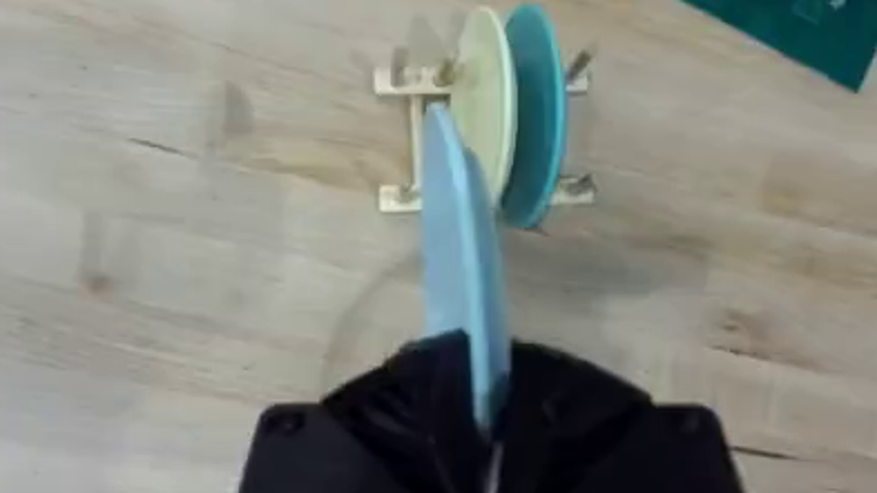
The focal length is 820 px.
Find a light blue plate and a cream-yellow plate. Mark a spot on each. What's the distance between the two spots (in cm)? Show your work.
Light blue plate: pixel (532, 41), depth: about 40.3 cm
Cream-yellow plate: pixel (483, 85), depth: about 41.4 cm
Offset in the image plane: about 3.1 cm
Depth offset = 41.4 - 40.3 = 1.1 cm
Distance = sqrt(offset in the image plane^2 + depth offset^2) = sqrt(3.1^2 + 1.1^2) = 3.3 cm
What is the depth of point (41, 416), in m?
0.461
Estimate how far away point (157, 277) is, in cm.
46.9
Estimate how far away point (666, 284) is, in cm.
50.8
